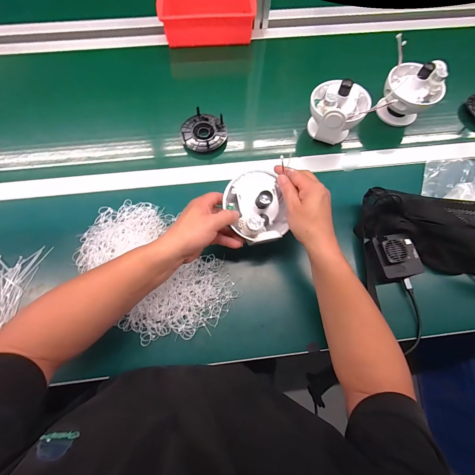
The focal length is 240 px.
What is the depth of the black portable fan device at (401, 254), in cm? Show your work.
Endpoints: (388, 235), (407, 278)
Actual size ≈ 8.5 cm
Apparent size = √((407 - 388)² + (278 - 235)²) = 47 px
Distance = focal length × actual size / apparent size = 240 × 8.5 / 47 = 43.4 cm
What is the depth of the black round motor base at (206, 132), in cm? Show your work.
Endpoints: (197, 106), (197, 153)
Actual size ≈ 10.5 cm
Apparent size = 153 - 106 = 47 px
Distance = focal length × actual size / apparent size = 240 × 10.5 / 47 = 53.6 cm
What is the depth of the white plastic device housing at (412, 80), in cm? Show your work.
Endpoints: (401, 34), (378, 117)
Actual size ≈ 19.2 cm
Apparent size = √((401 - 378)² + (117 - 34)²) = 86 px
Distance = focal length × actual size / apparent size = 240 × 19.2 / 86 = 53.6 cm
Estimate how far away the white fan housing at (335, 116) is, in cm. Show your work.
Endpoints: (338, 79), (338, 143)
Actual size ≈ 13.6 cm
Apparent size = 143 - 79 = 64 px
Distance = focal length × actual size / apparent size = 240 × 13.6 / 64 = 51.0 cm
